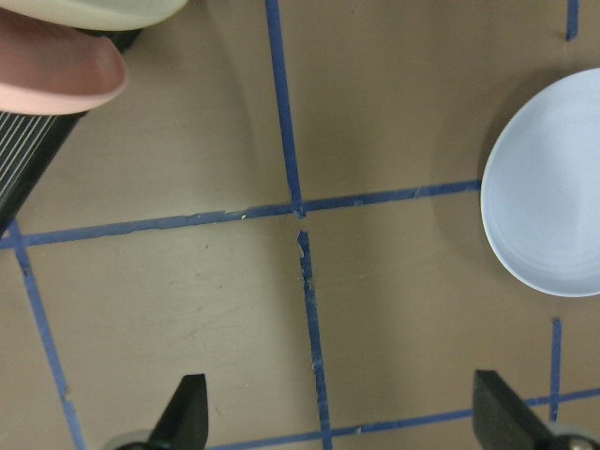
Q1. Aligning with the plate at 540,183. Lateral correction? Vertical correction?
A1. Just 19.8 cm right and 7.0 cm up.

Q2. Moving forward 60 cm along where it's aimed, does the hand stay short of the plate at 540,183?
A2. no

